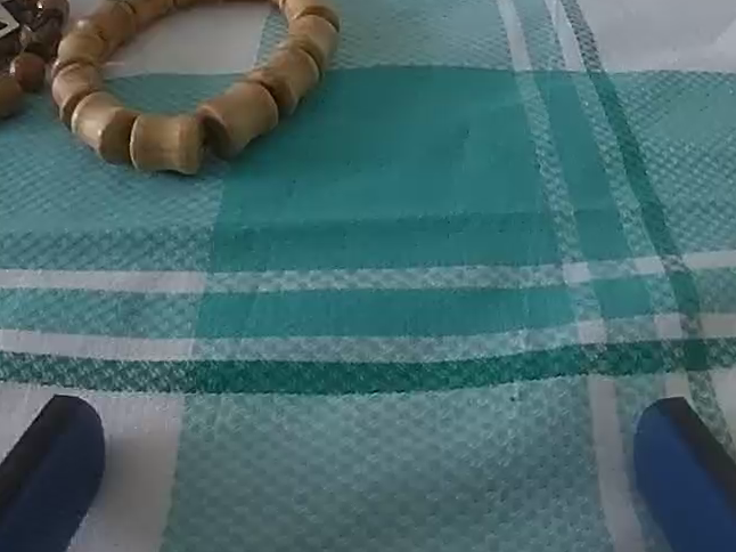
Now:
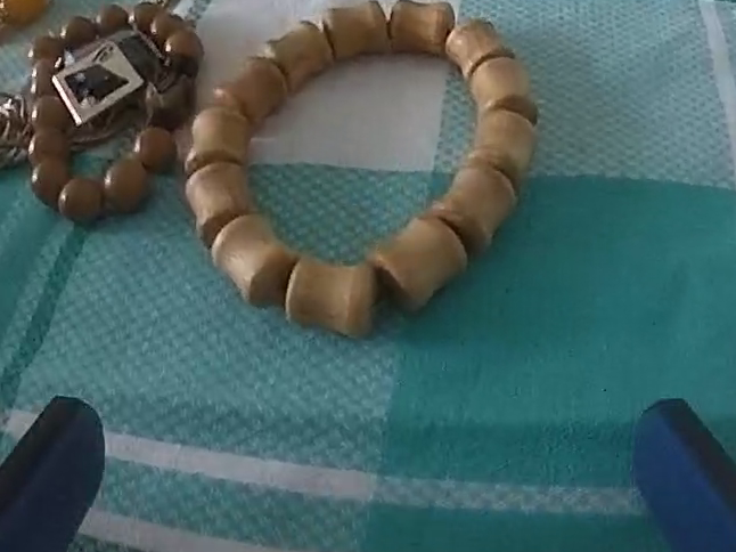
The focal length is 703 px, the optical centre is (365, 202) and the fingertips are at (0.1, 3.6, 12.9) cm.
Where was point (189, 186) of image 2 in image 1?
[54, 86]
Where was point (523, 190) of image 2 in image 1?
[326, 74]
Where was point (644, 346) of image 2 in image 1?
[433, 169]
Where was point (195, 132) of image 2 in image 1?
[60, 52]
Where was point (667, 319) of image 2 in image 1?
[452, 152]
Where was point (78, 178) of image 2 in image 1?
out of view
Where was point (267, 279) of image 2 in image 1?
[113, 132]
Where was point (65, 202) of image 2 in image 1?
out of view
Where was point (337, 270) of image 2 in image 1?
[170, 118]
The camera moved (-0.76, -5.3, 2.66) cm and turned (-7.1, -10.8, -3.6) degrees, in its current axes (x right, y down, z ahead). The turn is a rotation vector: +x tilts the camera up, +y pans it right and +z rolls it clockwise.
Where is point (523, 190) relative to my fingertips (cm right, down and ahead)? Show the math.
In image 1: (326, 74)
Lens distortion: small
Without the rotation = (326, 74) rotated by (7.1, 10.8, 3.6) degrees = (471, -18)
Disparity in y = -18 − 190 = -208 px
Pixels from centre = -18 − 202 = -220 px
Depth = (focal length × move down − pixels from centre × move ahead) / disparity = (703 × (-5.3) − (-220) × 2.66) / (-208) = (-3725.9 − (-585.2)) / (-208) = -3140.7 / (-208) = 15.1 cm
Right of the camera = (x − centre x) × depth / focal length = (523 − 365) × 15.1 / 703 = 3.4 cm
Down from the camera = (y − centre y) × depth / focal length = (190 − 202) × 15.1 / 703 = -0.3 cm
From the fingertips = (right, down, depth) − fingertips = (3.4, -0.3, 15.1) − (0.1, 3.6, 12.9) = (3.3, -3.9, 2.2) cm
Between the fingers? no
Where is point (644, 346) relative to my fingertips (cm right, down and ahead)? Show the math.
In image 1: (433, 169)
Lens distortion: large, but it mostly cancels out here
Without the rotation = (433, 169) rotated by (7.1, 10.8, 3.6) degrees = (578, 86)
Disparity in y = 86 − 346 = -260 px
Pixels from centre = 86 − 202 = -116 px
Depth = (focal length × move down − pixels from centre × move ahead) / disparity = (703 × (-5.3) − (-116) × 2.66) / (-260) = (-3725.9 − (-308.56)) / (-260) = -3417.34 / (-260) = 13.1 cm
Right of the camera ≈ 5.6 cm
Down from the camera ≈ 2.9 cm
From the fingertips = (right, down, depth) − fingertips = (5.6, 2.9, 13.1) − (0.1, 3.6, 12.9) = (5.5, -0.7, 0.2) cm
Between the fingers? no
